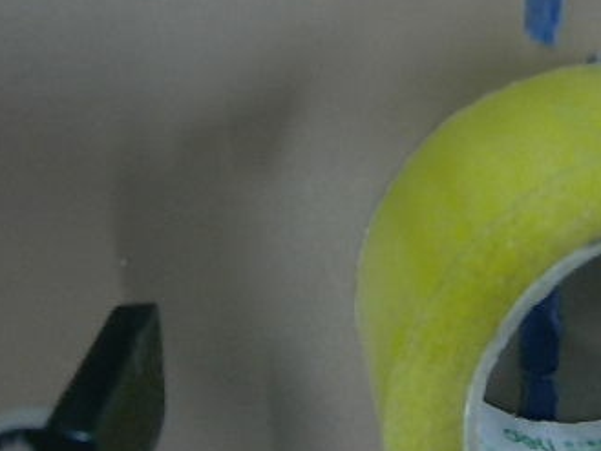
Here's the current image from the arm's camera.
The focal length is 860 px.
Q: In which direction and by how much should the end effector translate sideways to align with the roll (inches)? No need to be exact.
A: Right by 1 inch.
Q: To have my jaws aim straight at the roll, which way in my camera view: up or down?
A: Up.
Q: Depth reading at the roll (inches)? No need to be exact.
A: 6 inches.
